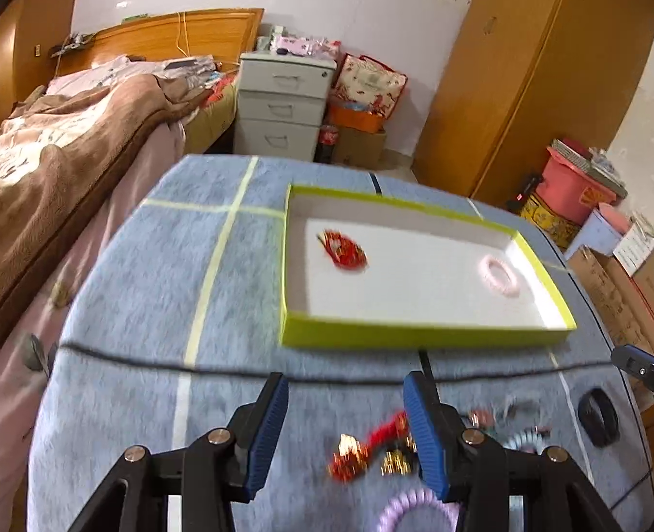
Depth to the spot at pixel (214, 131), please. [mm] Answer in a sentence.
Measured from the camera, the spot at pixel (214, 131) is 1016 mm away.
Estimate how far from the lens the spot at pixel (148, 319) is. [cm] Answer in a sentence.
The spot at pixel (148, 319) is at a depth of 17.1 cm.
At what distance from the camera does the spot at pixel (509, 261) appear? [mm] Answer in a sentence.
The estimated depth of the spot at pixel (509, 261) from the camera is 318 mm.
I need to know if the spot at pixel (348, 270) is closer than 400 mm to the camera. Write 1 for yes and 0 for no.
1
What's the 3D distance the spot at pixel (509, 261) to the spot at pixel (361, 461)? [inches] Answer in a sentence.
The Euclidean distance from the spot at pixel (509, 261) to the spot at pixel (361, 461) measures 11.8 in.
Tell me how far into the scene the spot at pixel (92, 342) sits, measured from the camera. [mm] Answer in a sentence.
Relative to the camera, the spot at pixel (92, 342) sits at a depth of 145 mm.
